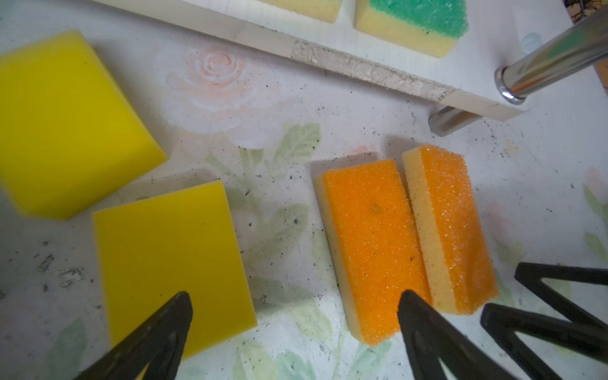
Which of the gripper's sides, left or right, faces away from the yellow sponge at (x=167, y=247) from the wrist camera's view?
right
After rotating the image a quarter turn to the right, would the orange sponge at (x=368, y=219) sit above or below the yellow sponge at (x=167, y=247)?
below
